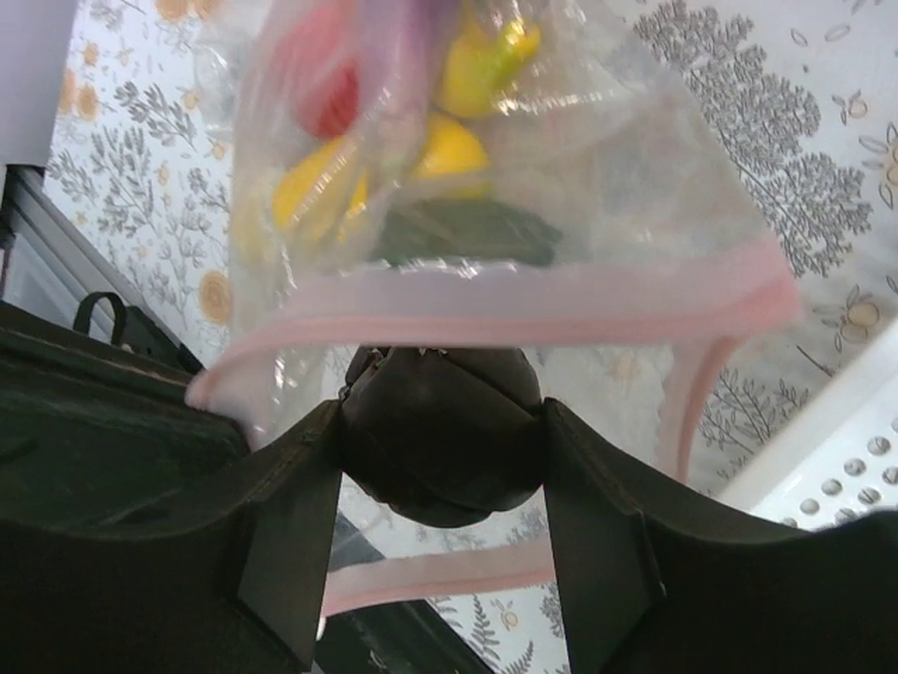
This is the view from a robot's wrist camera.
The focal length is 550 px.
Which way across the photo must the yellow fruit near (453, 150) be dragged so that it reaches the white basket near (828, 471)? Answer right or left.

right

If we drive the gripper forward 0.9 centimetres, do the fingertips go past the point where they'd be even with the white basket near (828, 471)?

no

